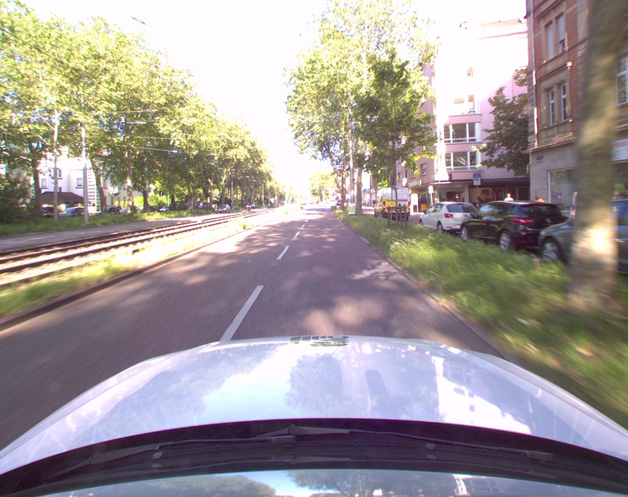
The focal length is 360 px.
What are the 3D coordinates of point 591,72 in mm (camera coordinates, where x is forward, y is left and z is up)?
(3926, -3219, 2003)

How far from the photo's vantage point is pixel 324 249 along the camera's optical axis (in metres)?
11.6

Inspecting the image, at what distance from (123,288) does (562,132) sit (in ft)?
70.2

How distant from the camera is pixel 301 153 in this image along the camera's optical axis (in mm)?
43022

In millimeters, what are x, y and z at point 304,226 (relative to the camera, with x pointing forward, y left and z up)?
(21360, 558, 1309)

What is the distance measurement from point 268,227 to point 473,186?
24.0 meters

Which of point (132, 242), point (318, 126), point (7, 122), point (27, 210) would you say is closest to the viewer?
point (132, 242)

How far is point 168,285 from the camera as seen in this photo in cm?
677

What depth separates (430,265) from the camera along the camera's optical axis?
6975mm

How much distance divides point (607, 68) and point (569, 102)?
1763cm

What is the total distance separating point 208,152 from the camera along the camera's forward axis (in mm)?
53452

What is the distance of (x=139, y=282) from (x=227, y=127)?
56.6 metres

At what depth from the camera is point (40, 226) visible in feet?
80.9

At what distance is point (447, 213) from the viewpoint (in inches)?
563

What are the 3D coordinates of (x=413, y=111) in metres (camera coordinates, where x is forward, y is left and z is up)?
(12.38, -3.58, 4.82)

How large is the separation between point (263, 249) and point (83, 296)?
19.4 ft

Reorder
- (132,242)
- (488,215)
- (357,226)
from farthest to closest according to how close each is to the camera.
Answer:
(357,226)
(132,242)
(488,215)

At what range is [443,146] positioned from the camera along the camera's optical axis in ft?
115

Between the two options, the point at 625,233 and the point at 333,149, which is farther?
the point at 333,149

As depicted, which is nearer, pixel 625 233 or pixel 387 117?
pixel 625 233

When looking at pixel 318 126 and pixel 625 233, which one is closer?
pixel 625 233

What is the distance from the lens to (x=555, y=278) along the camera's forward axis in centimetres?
510

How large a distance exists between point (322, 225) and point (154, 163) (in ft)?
122
